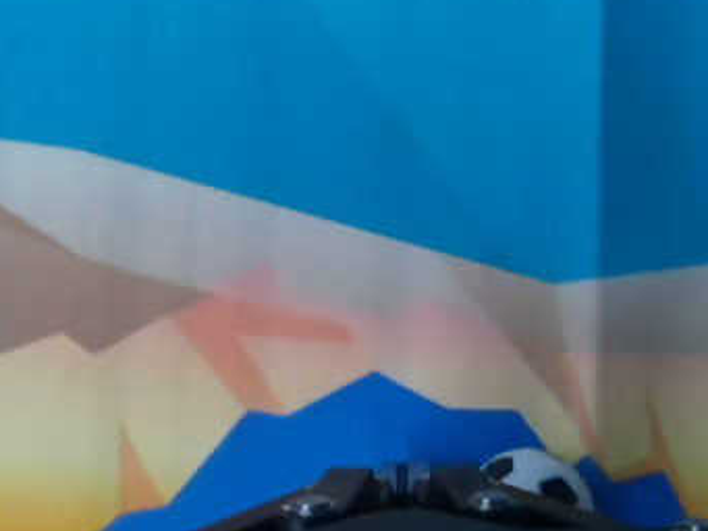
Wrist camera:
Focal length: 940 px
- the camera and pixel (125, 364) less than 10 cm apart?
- Nope.
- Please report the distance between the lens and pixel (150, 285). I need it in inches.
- Looks like 11.2 in.
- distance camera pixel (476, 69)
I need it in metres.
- Roughly 0.276 m.
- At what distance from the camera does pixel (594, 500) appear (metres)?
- The camera is 0.269 m from pixel (594, 500).
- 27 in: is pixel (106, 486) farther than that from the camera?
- Nope.
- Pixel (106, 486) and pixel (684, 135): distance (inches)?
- Somewhere around 7.8 in.
